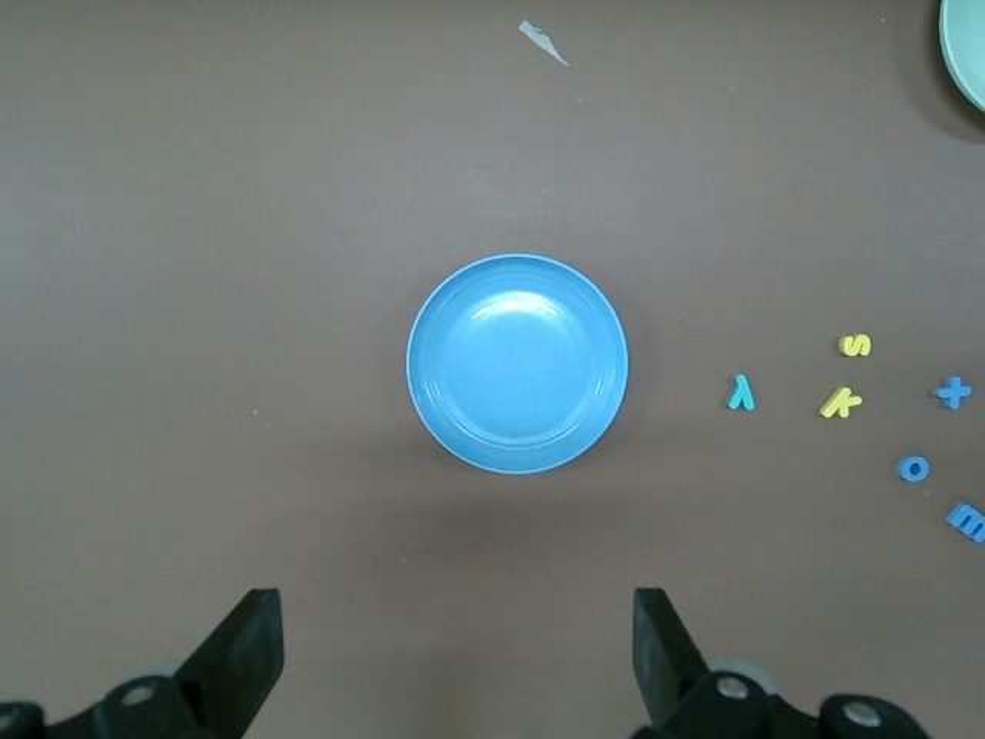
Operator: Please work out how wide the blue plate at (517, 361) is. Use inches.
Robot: 7.8 in
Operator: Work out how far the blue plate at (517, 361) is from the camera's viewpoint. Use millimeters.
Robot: 550 mm
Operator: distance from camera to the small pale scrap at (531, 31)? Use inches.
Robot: 20.6 in
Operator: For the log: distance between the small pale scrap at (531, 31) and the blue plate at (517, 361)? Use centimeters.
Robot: 29.2 cm
